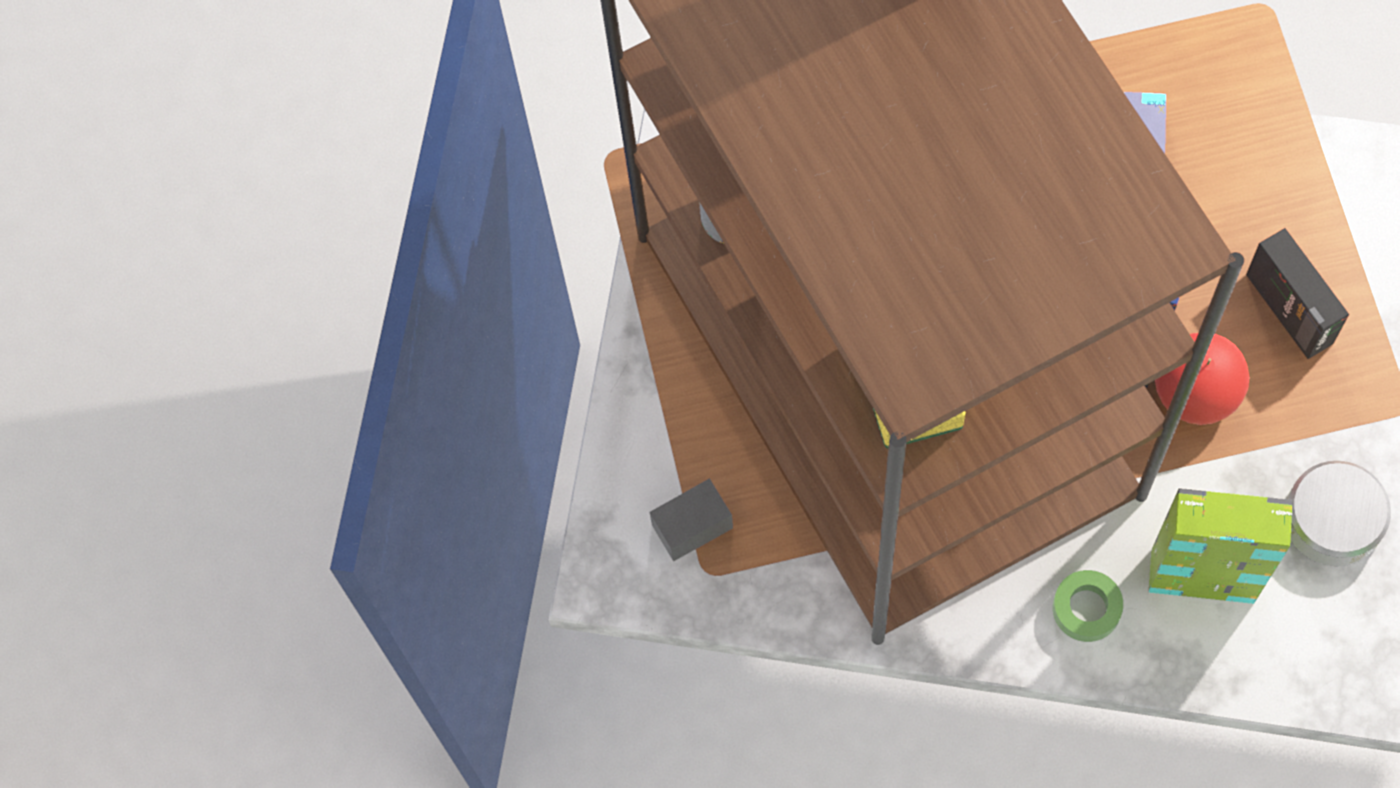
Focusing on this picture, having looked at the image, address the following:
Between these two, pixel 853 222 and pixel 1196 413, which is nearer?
pixel 853 222

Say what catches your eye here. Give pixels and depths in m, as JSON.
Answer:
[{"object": "box", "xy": [1219, 545], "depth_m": 2.043}, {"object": "block", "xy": [691, 519], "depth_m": 2.189}]

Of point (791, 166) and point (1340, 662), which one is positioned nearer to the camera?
point (791, 166)

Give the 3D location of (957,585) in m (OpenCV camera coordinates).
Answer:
(0.216, 0.161, 2.185)

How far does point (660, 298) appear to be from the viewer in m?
2.300

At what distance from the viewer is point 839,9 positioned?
70.89 inches

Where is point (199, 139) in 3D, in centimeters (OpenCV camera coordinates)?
(-64.9, -33.0, 337.4)

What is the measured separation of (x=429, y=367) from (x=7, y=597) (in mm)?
1085

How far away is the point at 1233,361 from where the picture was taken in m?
2.188

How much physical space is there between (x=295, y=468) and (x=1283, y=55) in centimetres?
140.0

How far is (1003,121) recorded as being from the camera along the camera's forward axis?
1767 millimetres

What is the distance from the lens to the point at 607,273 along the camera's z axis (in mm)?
3288

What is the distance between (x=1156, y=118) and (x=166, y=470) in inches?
56.86

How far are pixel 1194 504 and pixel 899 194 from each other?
44.0 centimetres

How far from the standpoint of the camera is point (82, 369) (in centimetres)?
327.3

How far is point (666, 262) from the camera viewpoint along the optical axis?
2293 millimetres

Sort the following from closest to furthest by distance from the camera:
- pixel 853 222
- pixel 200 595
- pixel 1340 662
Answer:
pixel 853 222
pixel 1340 662
pixel 200 595

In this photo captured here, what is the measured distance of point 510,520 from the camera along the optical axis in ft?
9.498
